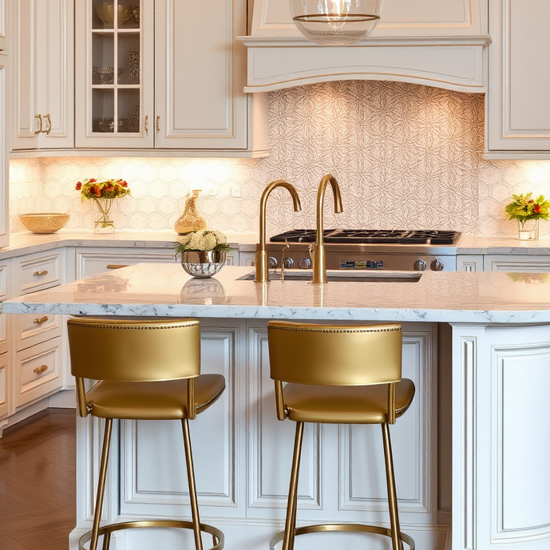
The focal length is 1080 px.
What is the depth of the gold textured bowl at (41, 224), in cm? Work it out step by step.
Edge pixels: (19, 219), (70, 218)
Real span ~ 27.8 cm
Apparent span = sqrt((70 - 19)**2 + (219 - 218)**2) = 51 px
Depth = focal length * real span / apparent span = 1080 * 27.8 / 51 = 588.7 cm
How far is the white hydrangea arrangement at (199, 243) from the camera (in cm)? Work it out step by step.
Edge pixels: (177, 244), (226, 238)
Real span ~ 17.5 cm
Apparent span = sqrt((226 - 177)**2 + (244 - 238)**2) = 49 px
Depth = focal length * real span / apparent span = 1080 * 17.5 / 49 = 385.7 cm
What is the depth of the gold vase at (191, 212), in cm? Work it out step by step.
Edge pixels: (192, 190), (192, 233)
Real span ~ 23.5 cm
Apparent span = 233 - 190 = 43 px
Depth = focal length * real span / apparent span = 1080 * 23.5 / 43 = 590.2 cm
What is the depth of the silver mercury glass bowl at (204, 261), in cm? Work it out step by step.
Edge pixels: (175, 256), (226, 253)
Real span ~ 18.3 cm
Apparent span = sqrt((226 - 175)**2 + (256 - 253)**2) = 51 px
Depth = focal length * real span / apparent span = 1080 * 18.3 / 51 = 387.5 cm
